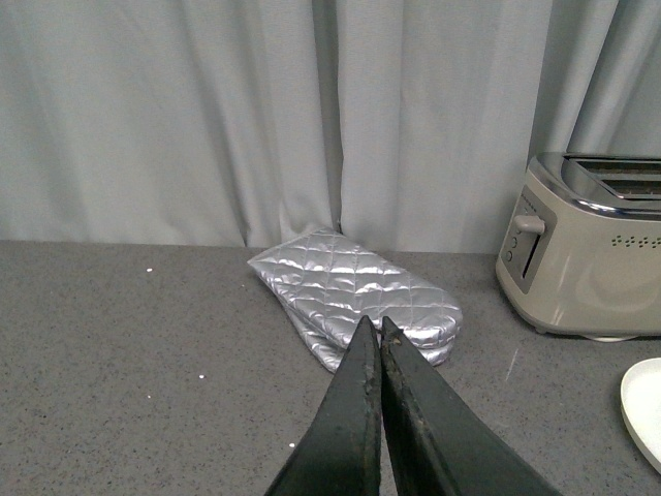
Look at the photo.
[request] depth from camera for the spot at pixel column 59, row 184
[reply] 61.1 cm
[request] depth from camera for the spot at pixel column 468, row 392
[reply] 44.1 cm
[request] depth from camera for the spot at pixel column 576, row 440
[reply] 39.5 cm
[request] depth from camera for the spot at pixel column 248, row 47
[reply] 51.5 cm
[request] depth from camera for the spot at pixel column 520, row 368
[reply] 47.2 cm
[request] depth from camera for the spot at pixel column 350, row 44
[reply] 48.3 cm
